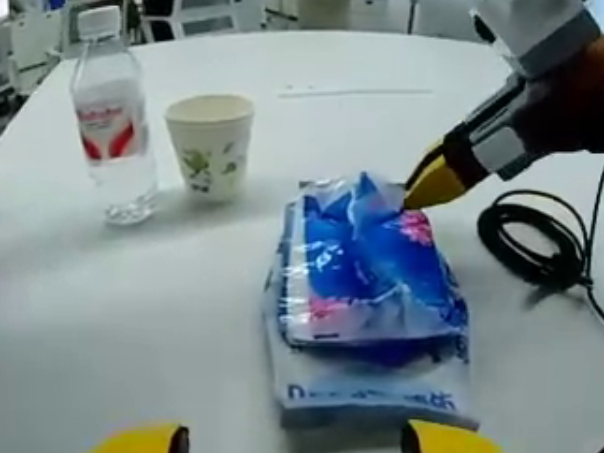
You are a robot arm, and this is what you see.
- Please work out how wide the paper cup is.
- about 5.9 centimetres
